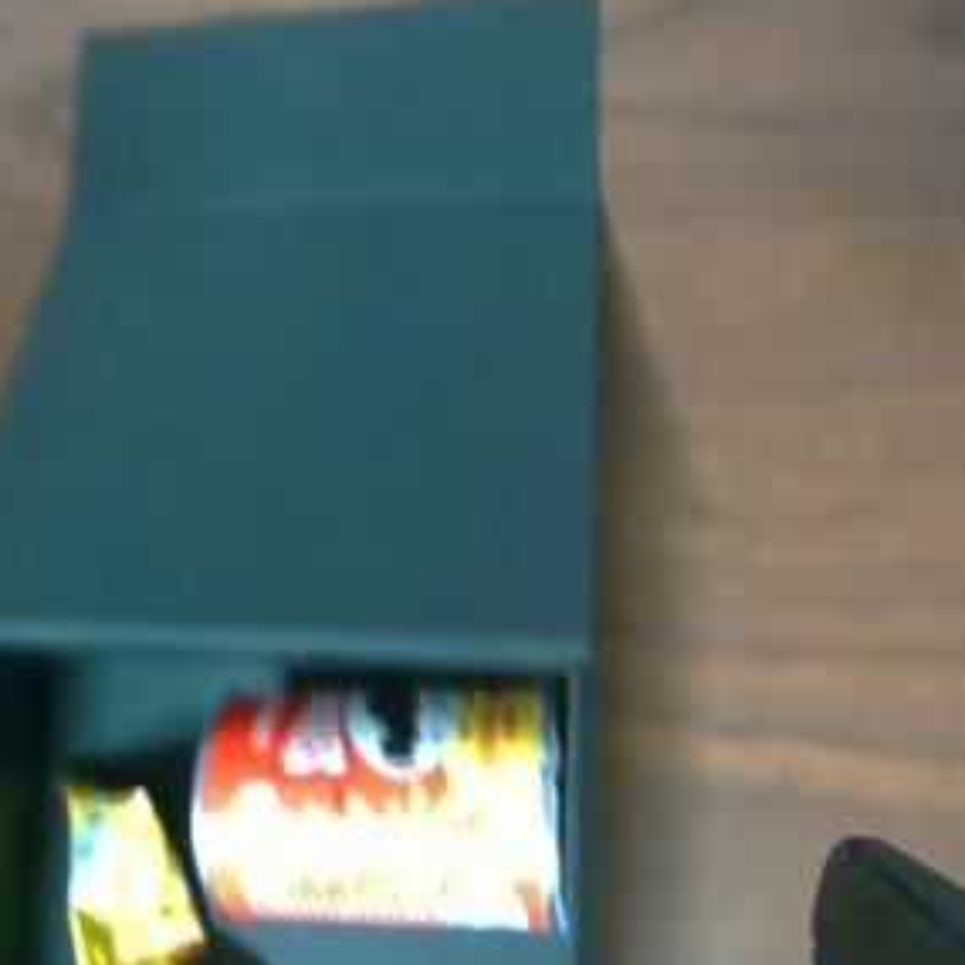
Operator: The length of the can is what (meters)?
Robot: 0.100
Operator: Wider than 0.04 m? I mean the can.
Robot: Yes
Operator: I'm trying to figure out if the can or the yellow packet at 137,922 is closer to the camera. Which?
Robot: can
